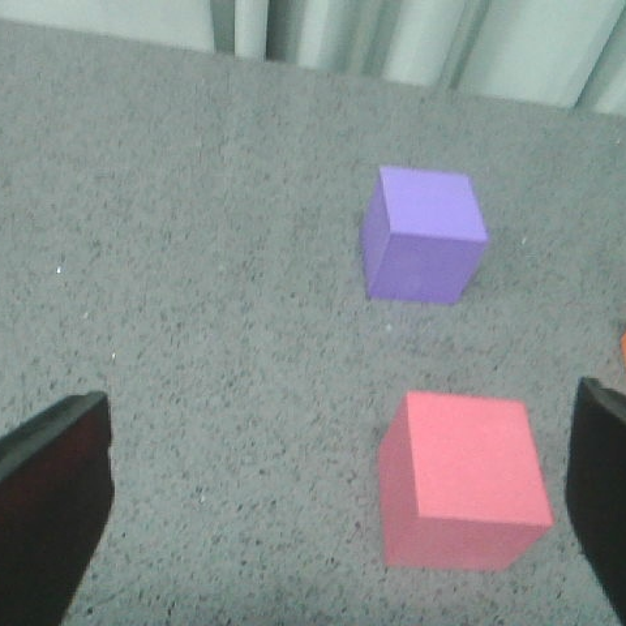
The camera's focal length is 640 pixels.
Find the true width of the pinkish-red cube near (461, 479). I need it in cm. Round it. Reply in plain English.
Something like 8 cm.

